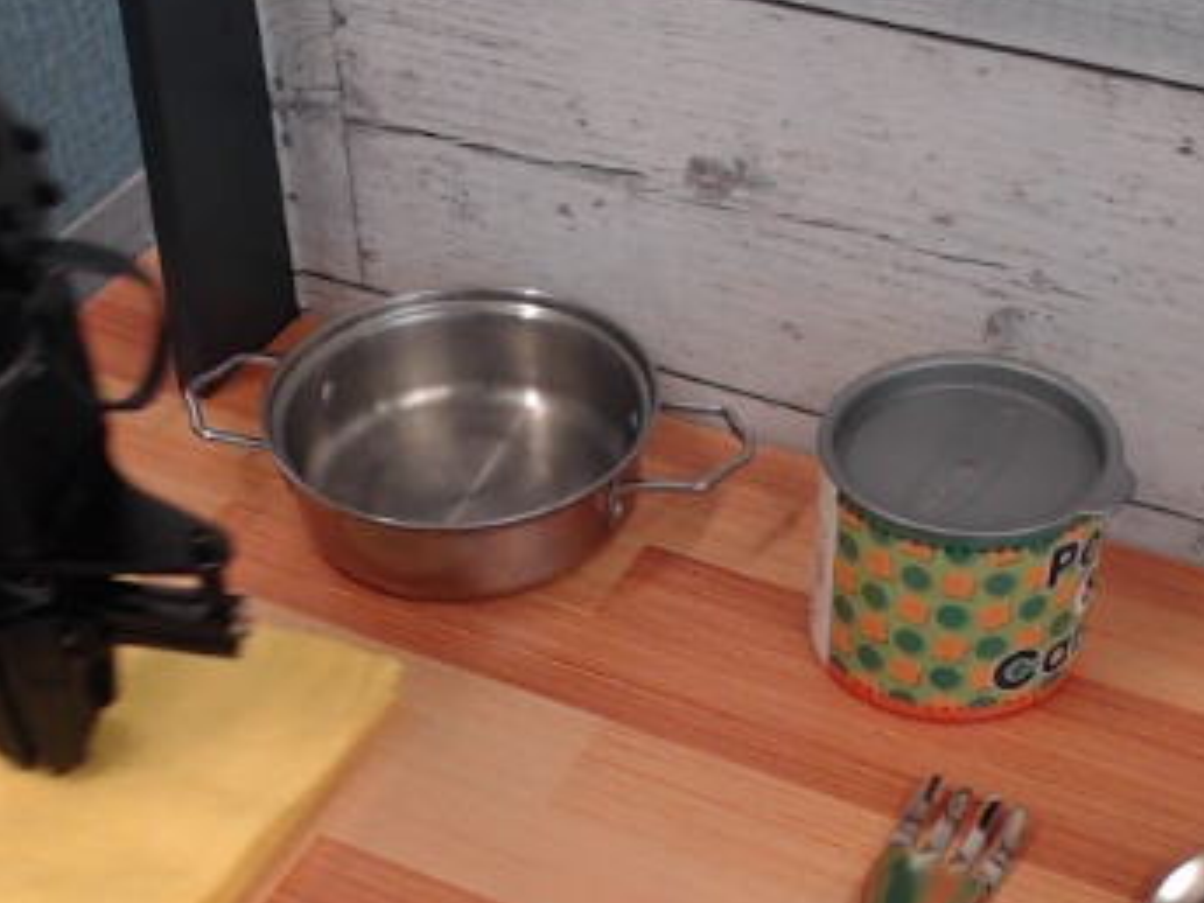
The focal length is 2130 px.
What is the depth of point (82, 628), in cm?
44.8
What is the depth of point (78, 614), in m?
0.446
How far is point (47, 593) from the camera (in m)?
0.445
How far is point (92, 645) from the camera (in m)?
0.455
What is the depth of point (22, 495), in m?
0.425
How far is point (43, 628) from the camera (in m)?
0.442
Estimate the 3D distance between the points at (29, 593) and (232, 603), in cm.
4.4
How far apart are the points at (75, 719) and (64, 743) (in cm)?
1.1
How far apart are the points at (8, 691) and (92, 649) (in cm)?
3.2
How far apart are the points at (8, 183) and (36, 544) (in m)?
0.076
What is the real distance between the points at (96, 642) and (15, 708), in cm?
3.6
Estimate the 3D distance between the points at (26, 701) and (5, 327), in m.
0.104
